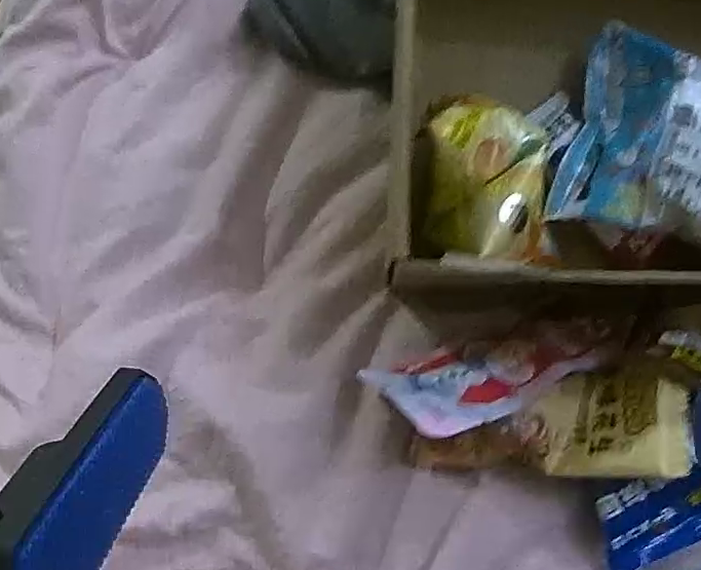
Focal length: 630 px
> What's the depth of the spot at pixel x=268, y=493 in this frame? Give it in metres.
About 0.234 m.
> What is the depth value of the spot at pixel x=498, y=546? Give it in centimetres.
That's 22.8 cm.
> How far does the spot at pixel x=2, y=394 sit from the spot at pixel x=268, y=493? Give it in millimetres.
Around 131 mm, point to point.
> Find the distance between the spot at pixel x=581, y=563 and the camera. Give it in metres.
It's about 0.224 m away.
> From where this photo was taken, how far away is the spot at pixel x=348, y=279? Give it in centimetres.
It's roughly 28.6 cm from the lens.
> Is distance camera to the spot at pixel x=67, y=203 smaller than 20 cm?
no
